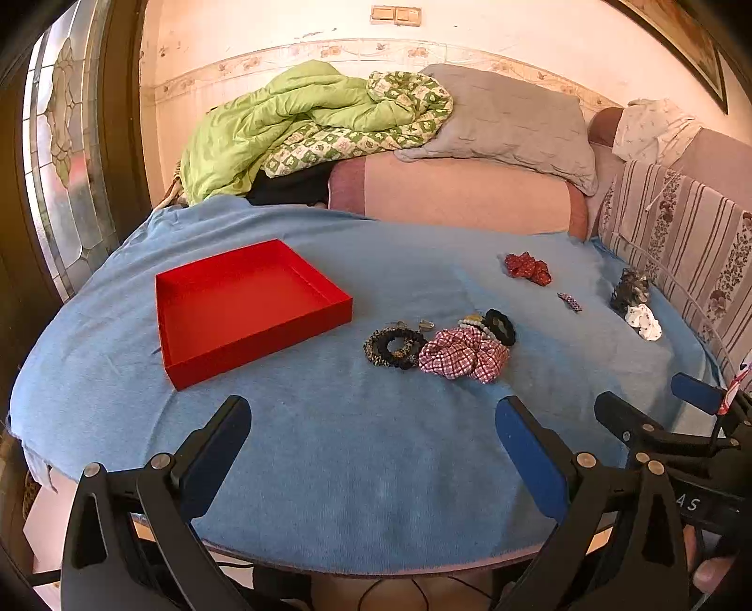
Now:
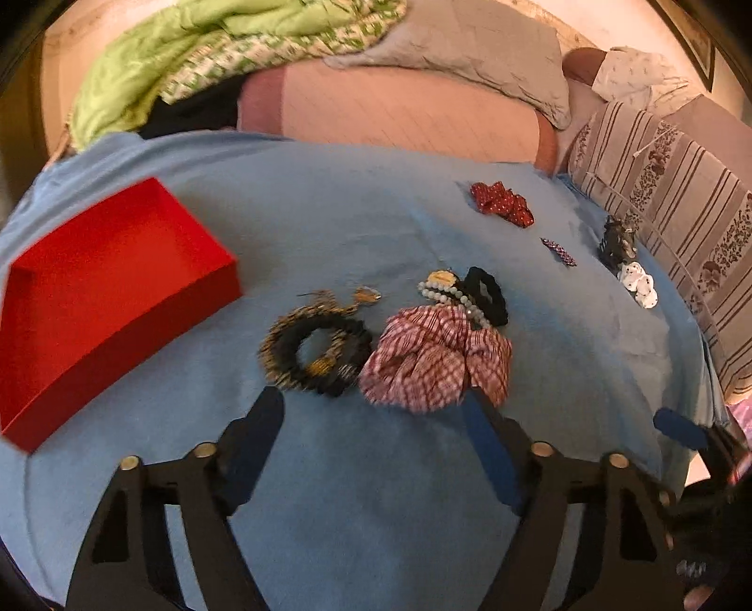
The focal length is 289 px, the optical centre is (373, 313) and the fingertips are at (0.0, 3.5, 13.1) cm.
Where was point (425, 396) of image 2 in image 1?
[451, 366]
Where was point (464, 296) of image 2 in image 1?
[485, 327]
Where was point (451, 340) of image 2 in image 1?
[469, 343]
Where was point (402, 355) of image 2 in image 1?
[440, 346]
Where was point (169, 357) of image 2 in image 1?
[302, 348]
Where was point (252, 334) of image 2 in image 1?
[358, 340]
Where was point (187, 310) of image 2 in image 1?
[320, 322]
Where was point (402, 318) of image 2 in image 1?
[443, 332]
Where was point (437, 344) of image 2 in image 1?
[461, 344]
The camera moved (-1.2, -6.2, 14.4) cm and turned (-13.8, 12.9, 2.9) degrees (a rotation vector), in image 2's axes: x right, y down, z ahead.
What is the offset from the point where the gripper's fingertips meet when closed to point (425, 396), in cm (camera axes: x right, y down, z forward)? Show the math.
Match in image 1: (451, 366)
Lens distortion: small
With the camera's turn undone = (451, 366) rotated by (13.8, -12.9, -2.9) degrees = (384, 293)
Parallax in y = 293 - 396 = -103 px
Pixels from centre = 293 - 313 = -20 px
Depth = (focal length * move down - pixels from centre * move ahead) / parallax = (289 * (-6.2) - (-20) * 14.4) / (-103) = (-1791.8 - (-288)) / (-103) = -1503.8 / (-103) = 14.6 cm
Right of the camera ≈ 2.7 cm
Down from the camera ≈ 4.4 cm
From the fingertips = (right, down, depth) - fingertips = (2.7, 4.4, 14.6) - (0.0, 3.5, 13.1) = (2.7, 0.9, 1.5) cm
Would closing now pinch that exact spot? maybe
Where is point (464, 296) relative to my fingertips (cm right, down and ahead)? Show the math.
Match in image 1: (485, 327)
Lens distortion: too large to triangulate
Estimated depth ≈ 21.9 cm
Right of the camera ≈ 7.1 cm
Down from the camera ≈ -1.4 cm
From the fingertips = (right, down, depth) - fingertips = (7.1, -1.4, 21.9) - (0.0, 3.5, 13.1) = (7.1, -4.9, 8.8) cm
Would closing now pinch that exact spot? no
